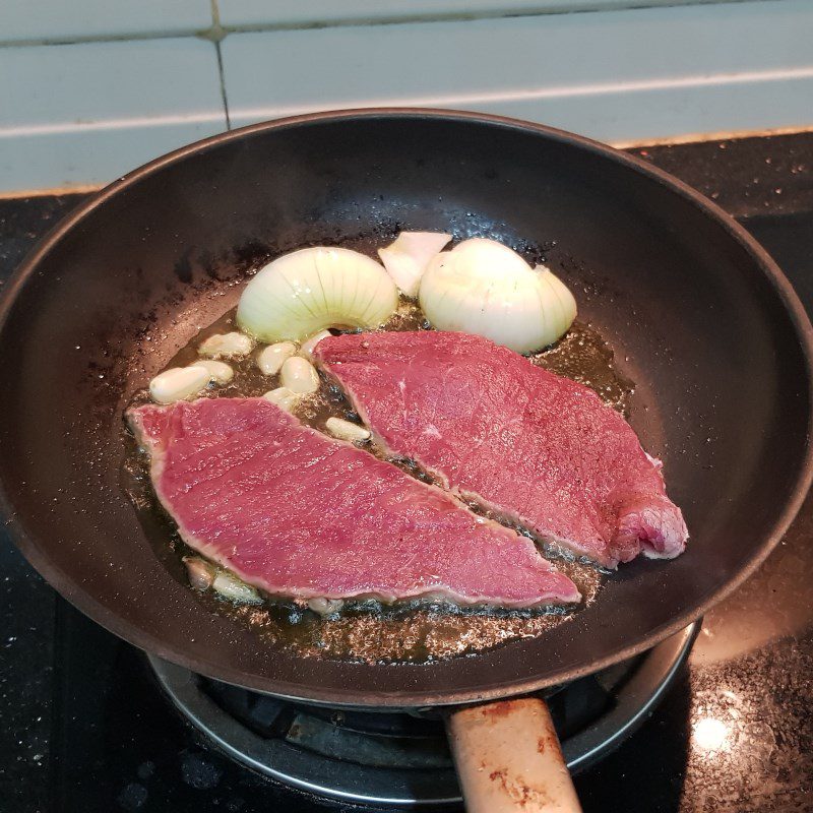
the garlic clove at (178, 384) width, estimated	0.013 m
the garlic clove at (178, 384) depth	0.463 m
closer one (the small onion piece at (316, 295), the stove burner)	the stove burner
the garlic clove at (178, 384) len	0.024 m
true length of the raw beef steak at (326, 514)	0.170 m
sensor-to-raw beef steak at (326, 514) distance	0.426 m
